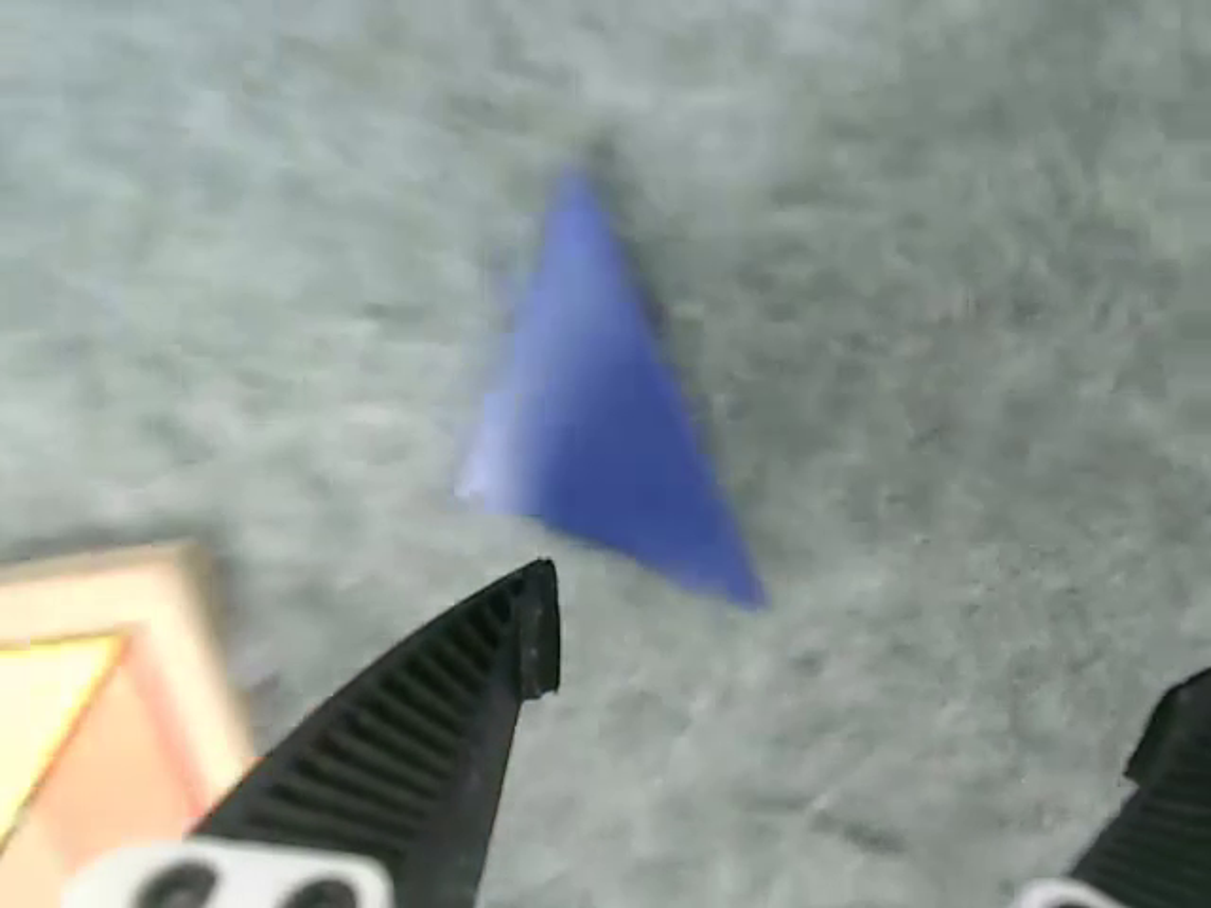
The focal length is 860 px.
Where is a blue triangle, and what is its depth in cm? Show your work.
Position in the image: (587, 445)
Edges: (466, 471), (674, 385)
Span in pixels = √((674 - 466)² + (471 - 385)²) = 225 px
Actual span ≈ 3.6 cm
Depth = focal length · actual span / span in pixels = 860 · 3.6 / 225 = 13.8 cm
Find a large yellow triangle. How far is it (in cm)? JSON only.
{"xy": [48, 680], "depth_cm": 14.7}
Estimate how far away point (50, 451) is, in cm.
14.4
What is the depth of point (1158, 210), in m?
0.123
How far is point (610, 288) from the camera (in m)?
0.129
